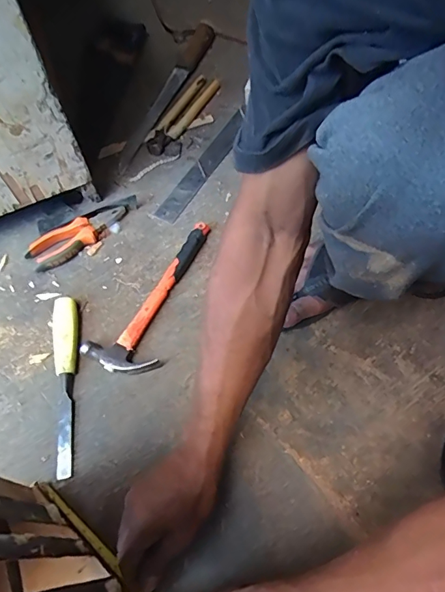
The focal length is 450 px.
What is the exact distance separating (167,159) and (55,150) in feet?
0.72

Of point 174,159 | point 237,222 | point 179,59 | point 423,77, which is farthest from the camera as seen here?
point 179,59

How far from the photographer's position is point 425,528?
0.28 metres

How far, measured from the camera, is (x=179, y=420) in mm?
553

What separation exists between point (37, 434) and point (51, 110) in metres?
0.40

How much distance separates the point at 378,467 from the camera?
1.705ft

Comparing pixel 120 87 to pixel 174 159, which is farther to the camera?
pixel 120 87

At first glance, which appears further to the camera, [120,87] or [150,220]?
[120,87]

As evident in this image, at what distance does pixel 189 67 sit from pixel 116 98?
0.16 m

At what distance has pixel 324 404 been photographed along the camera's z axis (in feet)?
1.82

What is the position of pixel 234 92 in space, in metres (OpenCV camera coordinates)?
(0.024, -0.392, 0.858)

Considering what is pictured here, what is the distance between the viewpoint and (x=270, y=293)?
41.9 cm

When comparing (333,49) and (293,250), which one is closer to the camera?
(333,49)

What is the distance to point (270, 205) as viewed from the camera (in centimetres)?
37.6

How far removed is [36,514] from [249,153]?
1.160ft

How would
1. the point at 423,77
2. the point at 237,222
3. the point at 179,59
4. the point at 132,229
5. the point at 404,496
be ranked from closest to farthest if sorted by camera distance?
the point at 423,77 → the point at 237,222 → the point at 404,496 → the point at 132,229 → the point at 179,59

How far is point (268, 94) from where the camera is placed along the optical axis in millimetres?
305

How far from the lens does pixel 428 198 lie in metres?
0.22

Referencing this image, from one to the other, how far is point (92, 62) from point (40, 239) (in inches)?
17.19

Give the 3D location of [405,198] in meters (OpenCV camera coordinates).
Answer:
(0.092, -0.049, 0.225)

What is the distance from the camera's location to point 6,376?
58.4 cm

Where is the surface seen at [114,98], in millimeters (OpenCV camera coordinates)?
(-217, -400, 904)

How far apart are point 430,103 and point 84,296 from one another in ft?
1.74
